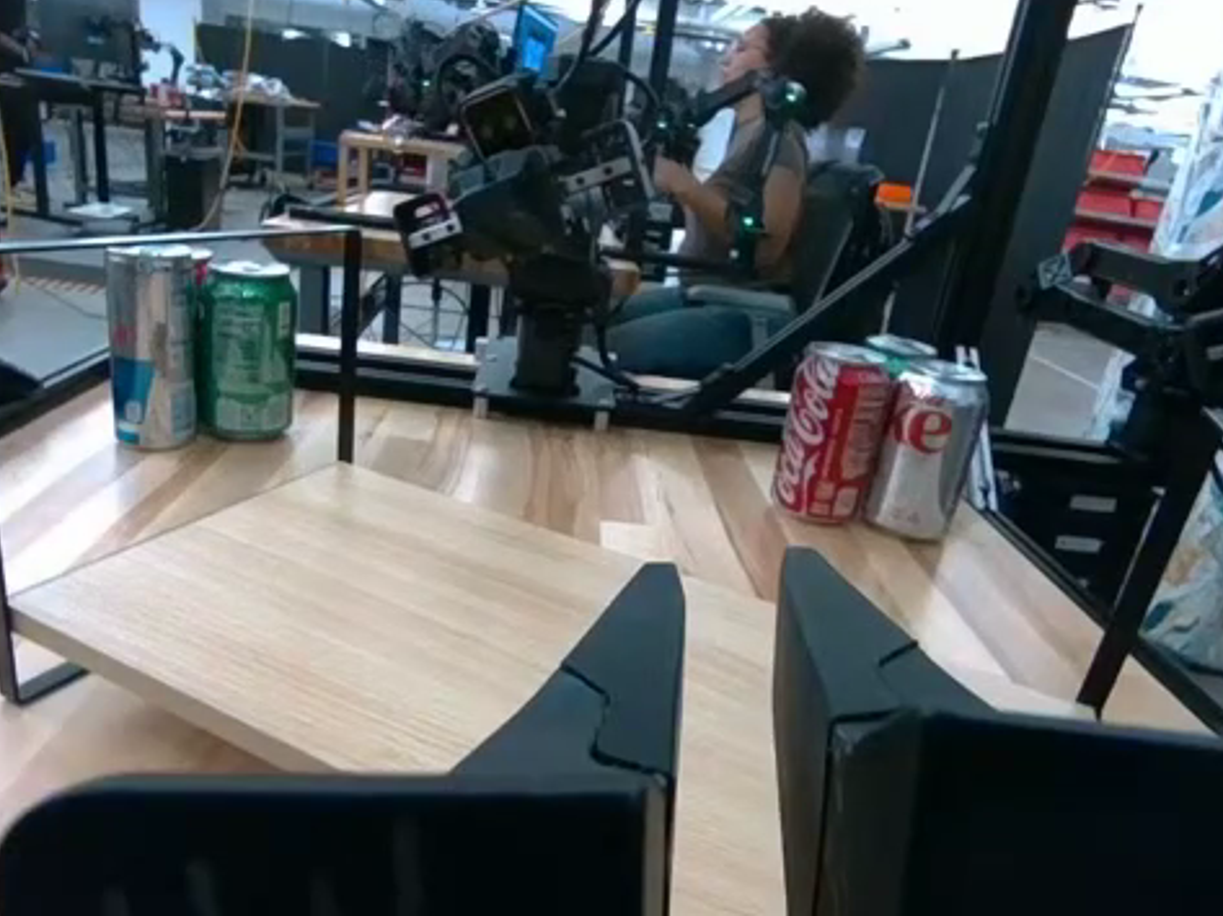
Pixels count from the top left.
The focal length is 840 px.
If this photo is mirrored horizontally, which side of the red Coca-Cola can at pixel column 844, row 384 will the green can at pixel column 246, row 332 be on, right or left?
Right.
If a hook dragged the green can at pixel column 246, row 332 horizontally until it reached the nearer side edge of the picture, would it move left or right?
Left.
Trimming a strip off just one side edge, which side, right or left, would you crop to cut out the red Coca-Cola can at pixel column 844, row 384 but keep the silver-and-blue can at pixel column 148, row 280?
Right.
